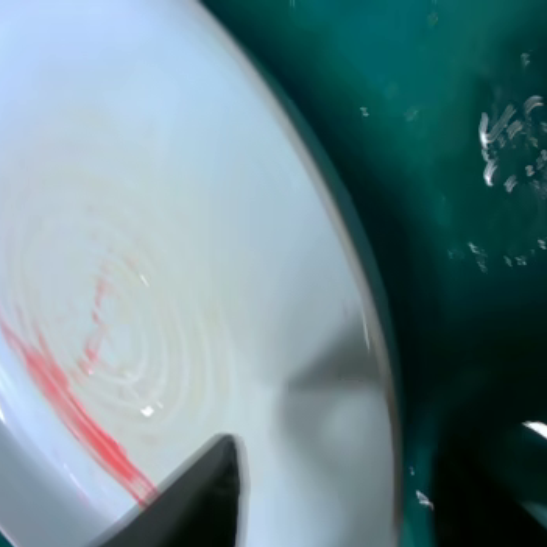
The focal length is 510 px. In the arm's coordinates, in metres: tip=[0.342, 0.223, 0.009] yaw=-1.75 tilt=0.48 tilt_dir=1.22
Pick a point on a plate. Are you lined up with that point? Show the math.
Plate: pixel (117, 296)
Where the gripper would land: (344, 448)
Error right in the image ≈ -0.063 m
Error up in the image ≈ 0.019 m
Image right, in the arm's axes = (cos(yaw), sin(yaw)) = (cos(-1.75), sin(-1.75)) = (-0.178, -0.984)
Image up, in the arm's axes = (-sin(yaw), cos(yaw)) = (0.984, -0.178)
Move = error right × image right + error up × image up = -0.063 × (-0.178, -0.984) + 0.019 × (0.984, -0.178) = (0.030, 0.059) m
Target = tip + move = (0.342, 0.223) + (0.030, 0.059) = (0.372, 0.282) m
Distance to move = √(0.030² + 0.059²) = 0.066 m
Lined up (within 0.02 m)? 0.066 ≥ 0.02, so no
